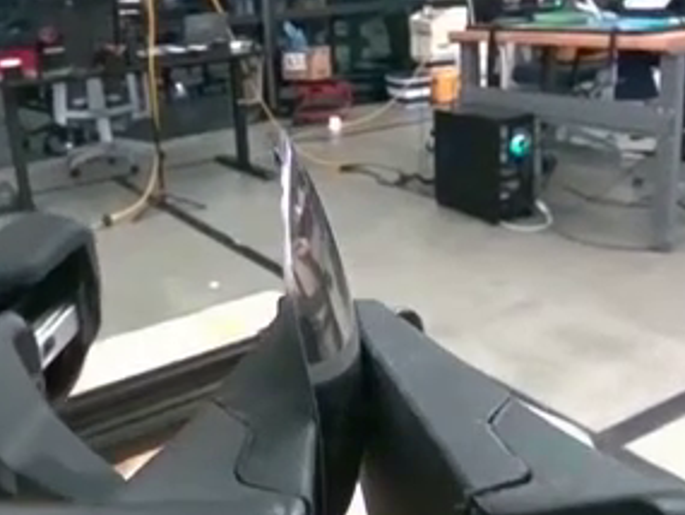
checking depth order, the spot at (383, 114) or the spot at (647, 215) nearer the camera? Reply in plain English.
the spot at (647, 215)
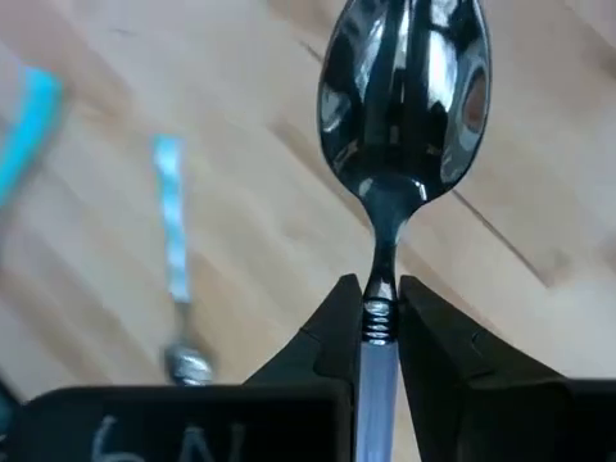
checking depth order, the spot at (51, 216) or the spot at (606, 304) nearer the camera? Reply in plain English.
the spot at (606, 304)
